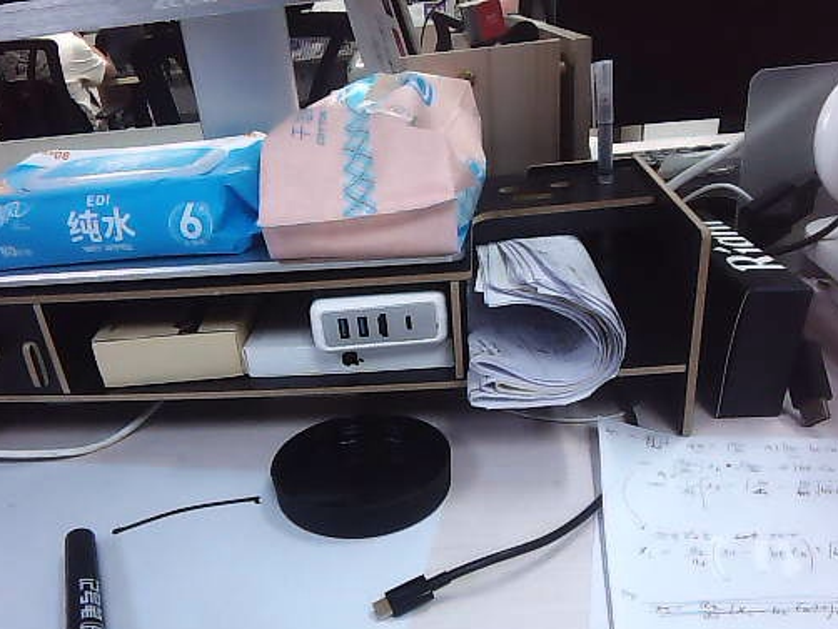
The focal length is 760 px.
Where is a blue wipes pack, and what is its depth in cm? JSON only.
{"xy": [99, 207], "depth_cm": 42.4}
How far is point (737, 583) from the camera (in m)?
0.329
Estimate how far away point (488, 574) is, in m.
0.350
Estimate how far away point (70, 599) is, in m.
0.340
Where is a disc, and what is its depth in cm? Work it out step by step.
Pixel: (361, 476)
Opposite edges: (271, 477), (449, 477)
Size in the image = 449 − 271 = 178 px
True size ≈ 9.8 cm
Depth = focal length × true size ÷ size in the image = 760 × 9.8 ÷ 178 = 41.8 cm
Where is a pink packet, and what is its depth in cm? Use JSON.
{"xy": [373, 159], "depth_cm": 40.3}
